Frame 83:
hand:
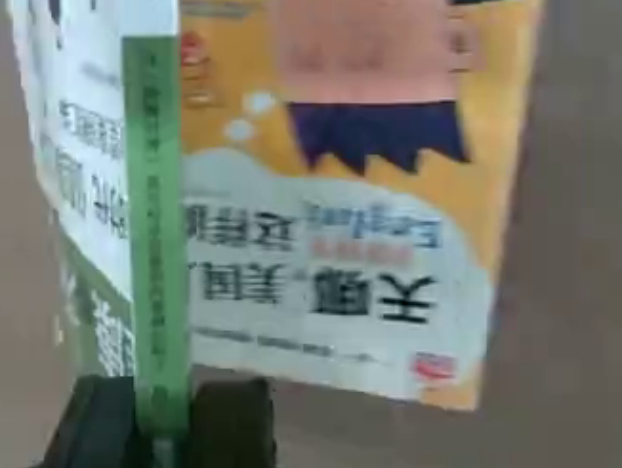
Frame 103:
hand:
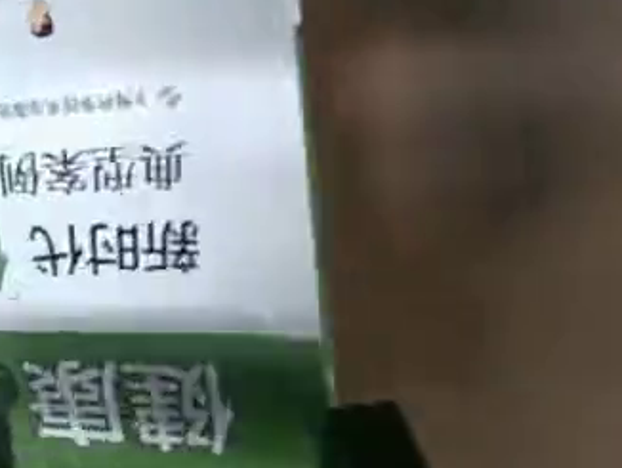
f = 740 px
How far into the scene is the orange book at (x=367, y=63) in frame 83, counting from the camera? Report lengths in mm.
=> 253 millimetres
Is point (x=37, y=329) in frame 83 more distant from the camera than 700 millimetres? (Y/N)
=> N
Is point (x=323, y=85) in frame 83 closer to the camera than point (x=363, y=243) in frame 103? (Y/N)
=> N
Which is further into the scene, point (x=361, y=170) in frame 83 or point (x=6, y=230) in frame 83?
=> point (x=6, y=230) in frame 83
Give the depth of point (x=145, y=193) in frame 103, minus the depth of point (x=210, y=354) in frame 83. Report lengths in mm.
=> -150 millimetres
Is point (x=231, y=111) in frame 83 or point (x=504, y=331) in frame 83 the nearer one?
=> point (x=231, y=111) in frame 83
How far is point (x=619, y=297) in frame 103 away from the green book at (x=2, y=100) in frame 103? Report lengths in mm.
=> 152 millimetres
